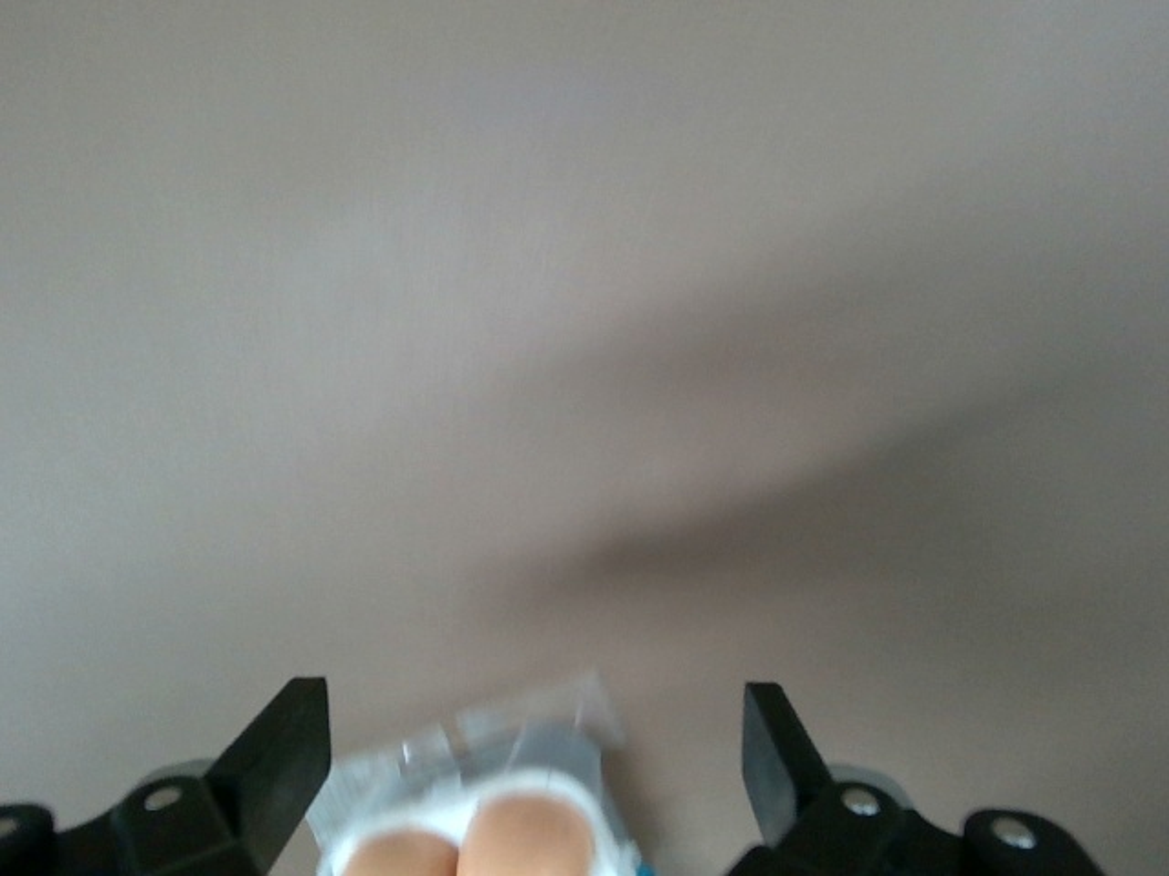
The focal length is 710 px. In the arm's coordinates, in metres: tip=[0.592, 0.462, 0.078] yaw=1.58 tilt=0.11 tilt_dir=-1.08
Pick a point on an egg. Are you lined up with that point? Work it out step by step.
Egg: at (525, 834)
Where the gripper would land: (578, 572)
Offset right in the image ~ -0.014 m
Offset up in the image ~ -0.072 m
Image right, in the arm's axes = (cos(yaw), sin(yaw)) = (cos(1.58), sin(1.58)) = (-0.009, 1.000)
Image up, in the arm's axes = (-sin(yaw), cos(yaw)) = (-1.000, -0.009)
Move = offset right * image right + offset up * image up = -0.014 * (-0.009, 1.000) + (-0.072) * (-1.000, -0.009) = (0.072, -0.013) m
New position = tip + move = (0.592, 0.462) + (0.072, -0.013) = (0.664, 0.449) m
Distance to move = sqrt(0.072**2 + (-0.013)**2) = 0.073 m
Lined up (within 0.02 m)? 0.073 >= 0.02, so no
